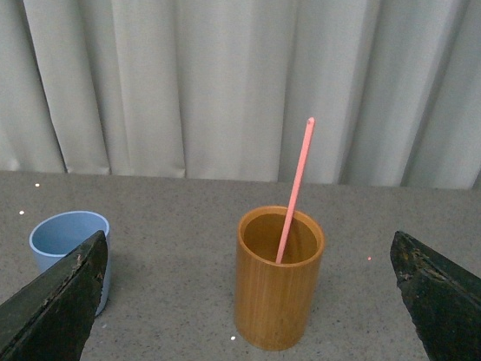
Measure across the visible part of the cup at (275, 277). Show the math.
True size: about 7.6 cm
Edge pixels: (236, 276), (316, 280)
Size in the image = sqrt((316 - 236)^2 + (280 - 276)^2) = 80 px
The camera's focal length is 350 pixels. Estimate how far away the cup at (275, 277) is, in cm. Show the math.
Depth = focal length * true size / size in the image = 350 * 7.6 / 80 = 33.2 cm
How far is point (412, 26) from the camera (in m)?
0.51
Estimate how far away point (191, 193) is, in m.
0.60
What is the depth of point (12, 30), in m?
0.52
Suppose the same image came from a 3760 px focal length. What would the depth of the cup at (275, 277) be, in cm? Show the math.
Depth = focal length * true size / size in the image = 3760 * 7.6 / 80 = 357.2 cm
